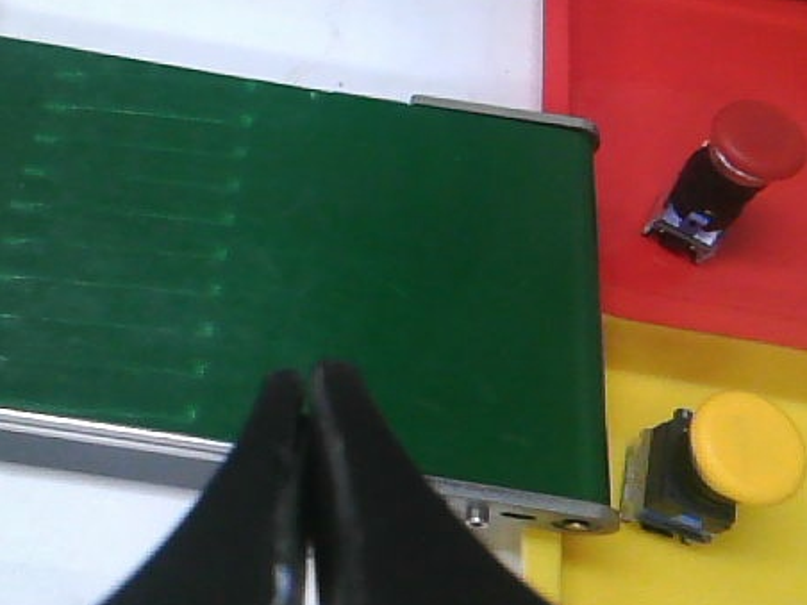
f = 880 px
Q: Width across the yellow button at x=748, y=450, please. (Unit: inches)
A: Approx. 1.4 in
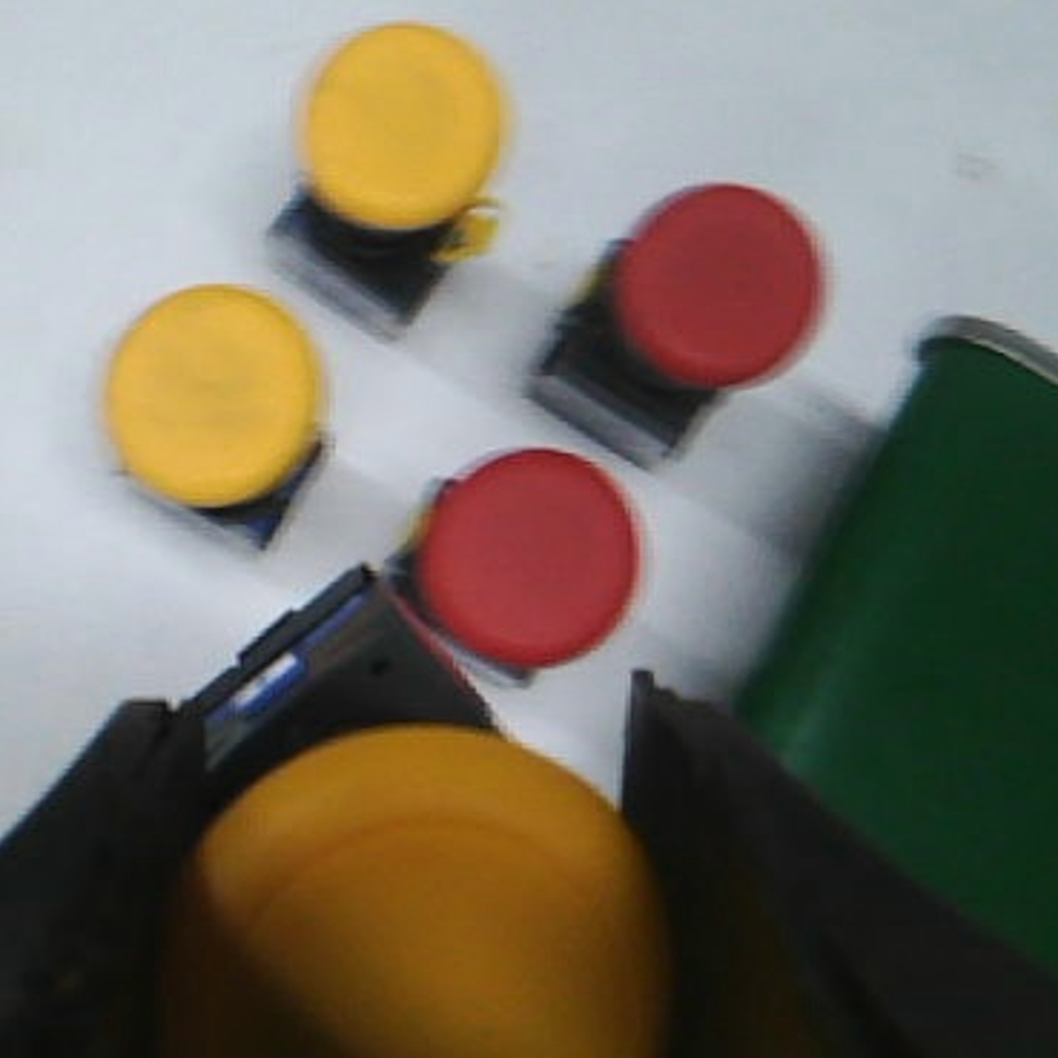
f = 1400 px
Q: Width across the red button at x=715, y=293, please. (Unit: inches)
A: Approx. 1.5 in
